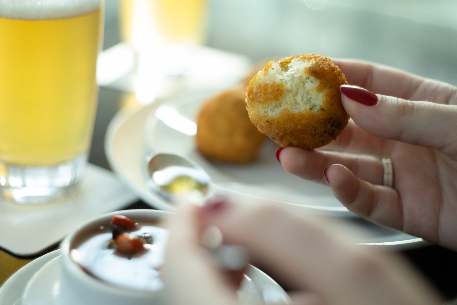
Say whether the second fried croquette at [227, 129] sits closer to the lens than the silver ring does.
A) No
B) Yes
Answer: A)
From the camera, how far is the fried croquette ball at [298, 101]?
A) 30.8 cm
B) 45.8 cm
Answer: A)
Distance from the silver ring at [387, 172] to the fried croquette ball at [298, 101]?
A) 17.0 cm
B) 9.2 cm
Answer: B)
